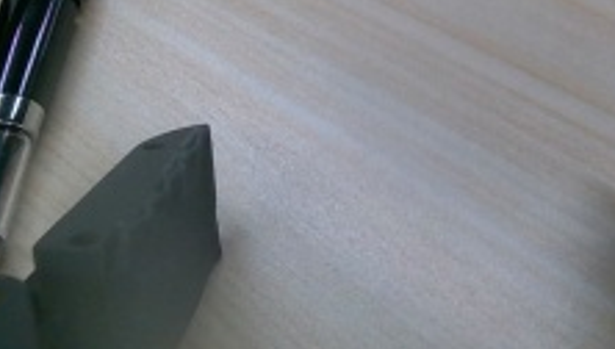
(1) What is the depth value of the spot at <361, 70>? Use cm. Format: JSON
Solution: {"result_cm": 12.1}
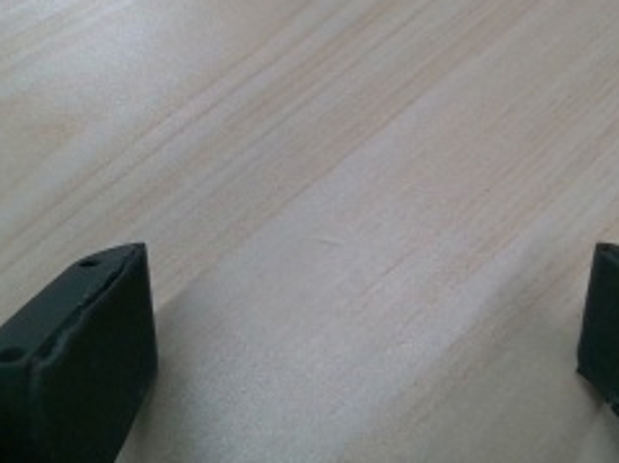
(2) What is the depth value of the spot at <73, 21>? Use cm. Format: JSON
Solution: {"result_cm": 14.9}
